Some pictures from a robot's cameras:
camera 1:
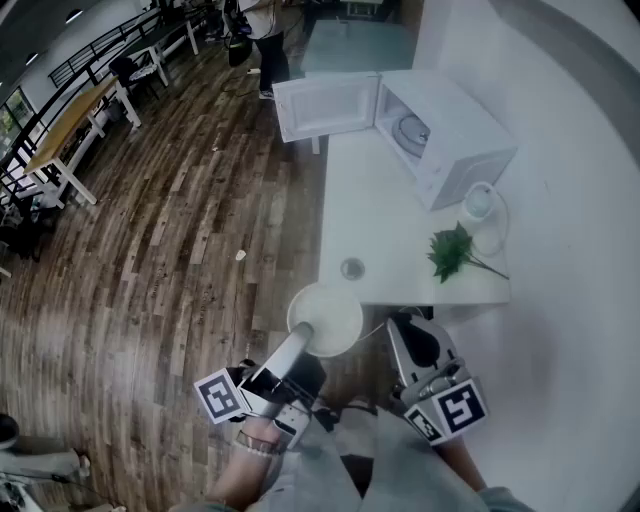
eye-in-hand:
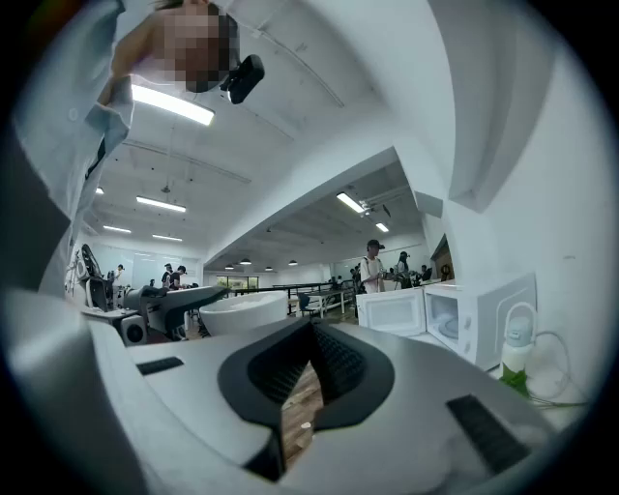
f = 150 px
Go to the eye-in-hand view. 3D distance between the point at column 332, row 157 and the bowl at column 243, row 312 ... 5.5 ft
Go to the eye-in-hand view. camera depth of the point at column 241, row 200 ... 10.3 ft
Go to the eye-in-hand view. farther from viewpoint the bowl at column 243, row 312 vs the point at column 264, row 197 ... the point at column 264, row 197
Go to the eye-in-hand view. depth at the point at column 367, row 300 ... 2.3 ft
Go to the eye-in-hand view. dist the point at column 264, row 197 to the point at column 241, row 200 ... 3.8 ft
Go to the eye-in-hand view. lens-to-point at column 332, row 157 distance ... 4.7 ft
